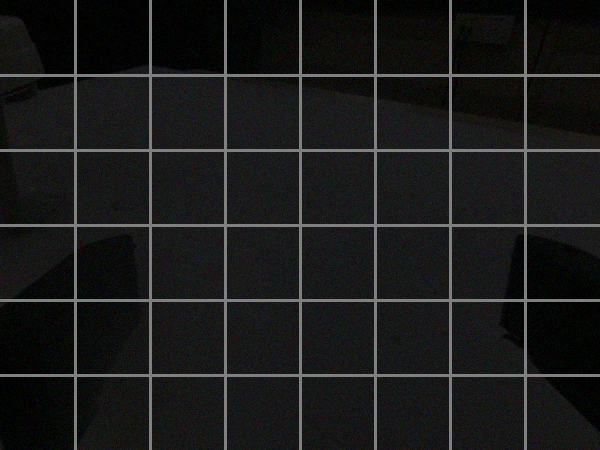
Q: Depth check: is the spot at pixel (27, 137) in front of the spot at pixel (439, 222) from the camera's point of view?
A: Yep
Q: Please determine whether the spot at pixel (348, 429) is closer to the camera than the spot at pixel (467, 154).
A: Yep
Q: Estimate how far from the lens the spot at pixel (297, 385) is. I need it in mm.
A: 159 mm
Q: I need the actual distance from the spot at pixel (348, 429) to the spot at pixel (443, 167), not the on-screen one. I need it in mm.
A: 242 mm
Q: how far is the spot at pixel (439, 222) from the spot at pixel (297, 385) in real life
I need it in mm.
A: 152 mm
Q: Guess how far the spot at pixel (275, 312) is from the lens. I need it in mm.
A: 192 mm
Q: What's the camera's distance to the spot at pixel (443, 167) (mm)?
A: 332 mm
